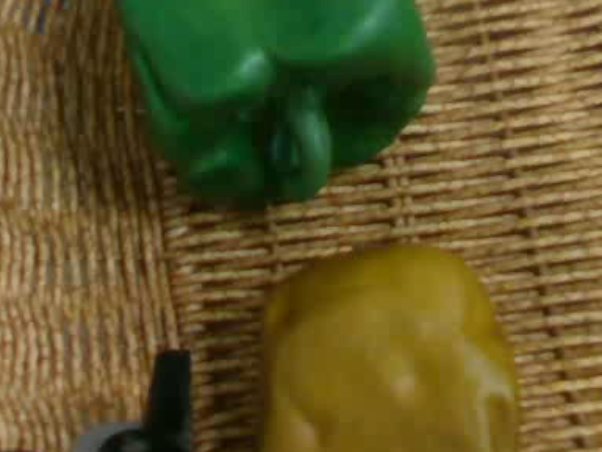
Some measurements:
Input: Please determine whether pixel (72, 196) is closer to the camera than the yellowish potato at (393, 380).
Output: No
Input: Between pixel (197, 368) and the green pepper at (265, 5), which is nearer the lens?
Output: The green pepper at (265, 5)
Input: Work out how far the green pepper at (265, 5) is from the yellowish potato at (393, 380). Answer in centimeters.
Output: 7.8 cm
